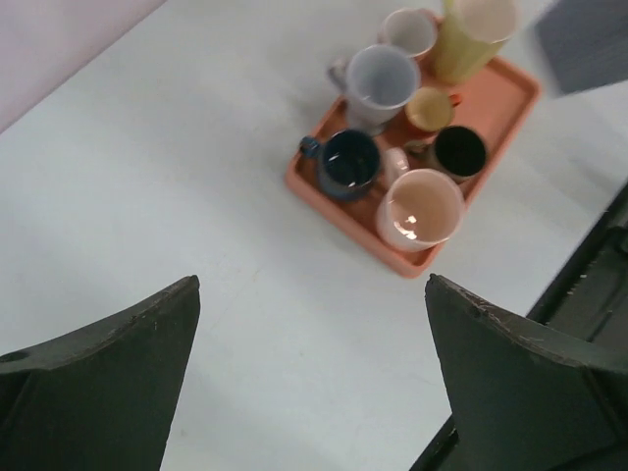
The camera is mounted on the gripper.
Input: Has the spot at (304,230) got more than 900 millimetres of space between it and the camera? True or false?
Output: False.
Input: How far is the spot at (563,420) from me, looking through this camera in mm?
Output: 67 millimetres.
Input: The spot at (35,353) vs the spot at (343,30), which is nearer the lens?
Output: The spot at (35,353).
Input: Give the 3D distance separating the spot at (563,420) and the spot at (346,344). Answer in mm.
Output: 444 millimetres.
Input: How far is the spot at (346,344) from where the picture was taken in mm?
Output: 498 millimetres.
Input: How far does the spot at (132,334) lie from the point of view of this shot in mm?
Output: 95 millimetres.
Input: What is the depth value of the spot at (18,160) in mm?
Output: 517 millimetres.
